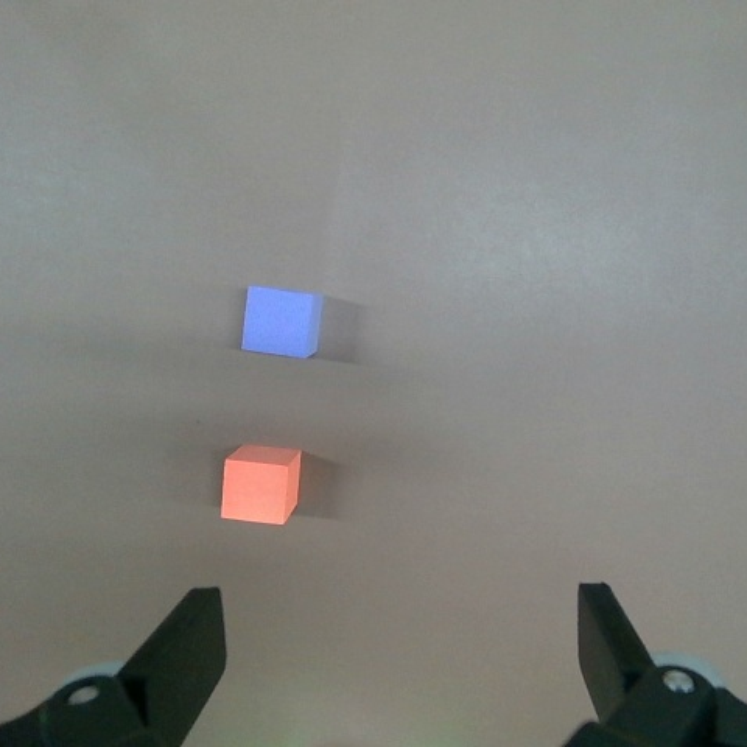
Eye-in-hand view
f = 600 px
Question: wrist view, fingers at the blue block at column 279, row 318, up or down?
A: down B: up
Answer: B: up

Question: If I wanted my jaws lined up with the blue block at column 279, row 318, how far would I slide sideways?
A: 13.5 centimetres to the right B: 13.5 centimetres to the left
Answer: B: 13.5 centimetres to the left

Question: how far till the fingertips are even with the blue block at column 279, row 318
A: 40.4 centimetres B: 62.8 centimetres
Answer: A: 40.4 centimetres

